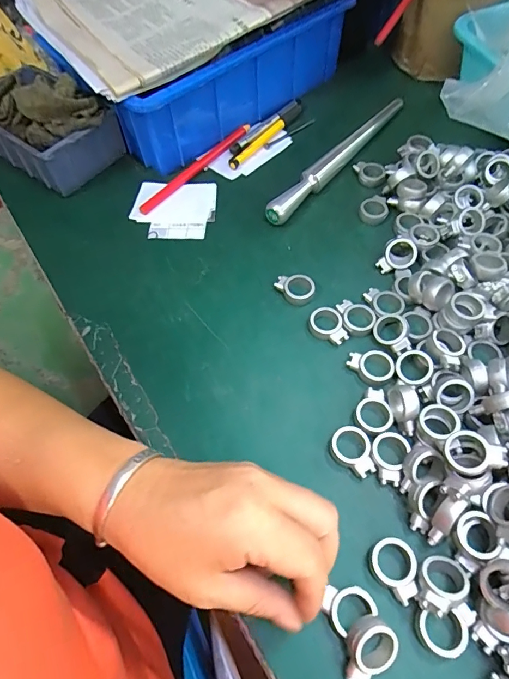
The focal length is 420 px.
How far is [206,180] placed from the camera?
433mm

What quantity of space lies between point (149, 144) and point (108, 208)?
0.076m

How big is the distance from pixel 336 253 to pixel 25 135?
1.072ft

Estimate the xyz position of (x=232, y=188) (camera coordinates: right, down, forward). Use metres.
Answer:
(-0.022, -0.156, 0.438)

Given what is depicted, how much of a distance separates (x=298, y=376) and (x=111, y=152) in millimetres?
314

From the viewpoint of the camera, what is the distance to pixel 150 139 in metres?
0.418

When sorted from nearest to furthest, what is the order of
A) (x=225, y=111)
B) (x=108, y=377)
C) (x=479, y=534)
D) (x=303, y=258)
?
1. (x=479, y=534)
2. (x=108, y=377)
3. (x=303, y=258)
4. (x=225, y=111)

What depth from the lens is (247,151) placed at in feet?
1.473

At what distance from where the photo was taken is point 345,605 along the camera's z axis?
241 mm

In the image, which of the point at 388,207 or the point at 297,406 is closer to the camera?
the point at 297,406

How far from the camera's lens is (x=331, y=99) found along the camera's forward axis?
19.82 inches

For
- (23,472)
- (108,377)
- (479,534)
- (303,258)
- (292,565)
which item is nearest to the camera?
(292,565)

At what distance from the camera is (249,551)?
0.192 metres

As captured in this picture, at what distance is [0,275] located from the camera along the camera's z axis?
1.431 metres

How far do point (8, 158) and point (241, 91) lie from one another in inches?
10.31

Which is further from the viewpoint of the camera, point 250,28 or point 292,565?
point 250,28

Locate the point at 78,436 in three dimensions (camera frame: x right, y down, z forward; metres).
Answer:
(-0.101, 0.055, 0.242)

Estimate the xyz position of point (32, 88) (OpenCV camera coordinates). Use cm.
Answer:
(-20.6, -23.4, 39.4)

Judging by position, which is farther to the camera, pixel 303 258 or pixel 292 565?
pixel 303 258

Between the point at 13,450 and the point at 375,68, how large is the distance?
576 mm

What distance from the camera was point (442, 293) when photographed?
33.4cm

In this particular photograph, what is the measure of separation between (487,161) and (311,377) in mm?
284

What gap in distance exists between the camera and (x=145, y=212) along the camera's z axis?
413 mm
